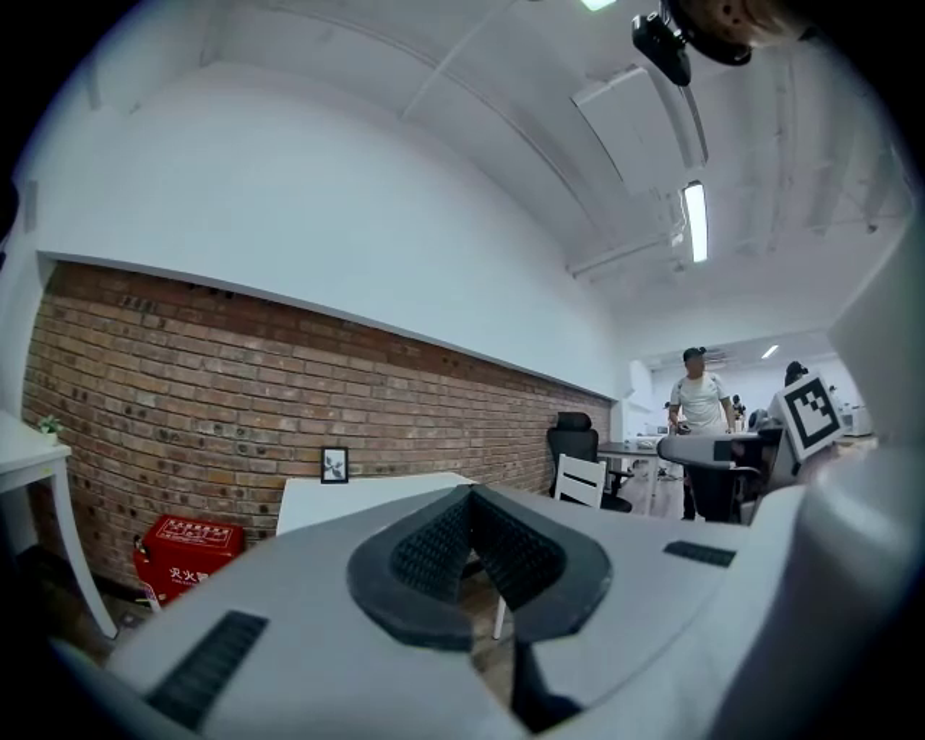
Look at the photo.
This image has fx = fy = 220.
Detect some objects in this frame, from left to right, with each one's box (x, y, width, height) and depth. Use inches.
1. white side table: [276, 473, 198, 62], 21.0 in
2. black picture frame: [319, 447, 31, 37], 28.7 in
3. white chair: [493, 454, 114, 186], 46.1 in
4. black office chair: [546, 412, 87, 101], 69.2 in
5. white side table: [597, 442, 62, 74], 78.2 in

